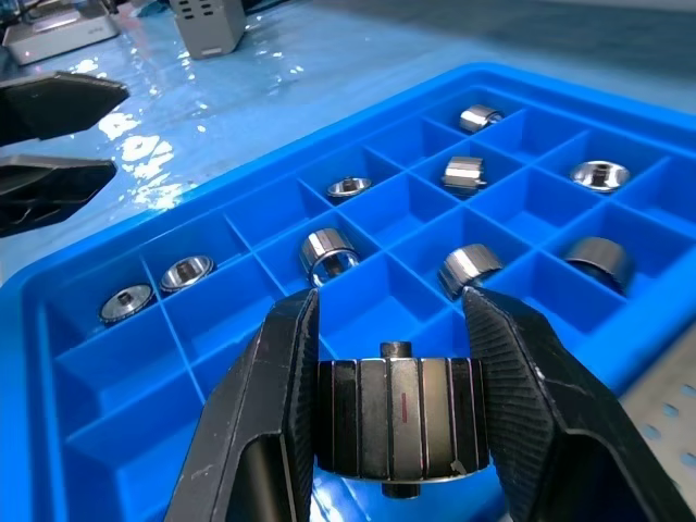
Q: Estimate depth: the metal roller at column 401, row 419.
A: The depth is 7.6 cm.
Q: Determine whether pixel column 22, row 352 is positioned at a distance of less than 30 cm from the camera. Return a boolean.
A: True
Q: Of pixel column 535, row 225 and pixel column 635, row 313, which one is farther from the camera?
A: I'd go with pixel column 535, row 225.
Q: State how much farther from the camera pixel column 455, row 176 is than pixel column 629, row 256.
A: It's 6.4 cm farther away.
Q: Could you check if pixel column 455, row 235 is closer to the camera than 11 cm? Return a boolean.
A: False
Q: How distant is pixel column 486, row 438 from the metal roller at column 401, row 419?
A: ~1.8 cm
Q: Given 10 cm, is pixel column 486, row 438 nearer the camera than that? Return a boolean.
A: True
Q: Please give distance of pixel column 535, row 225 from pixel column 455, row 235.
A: That's roughly 5.5 cm.
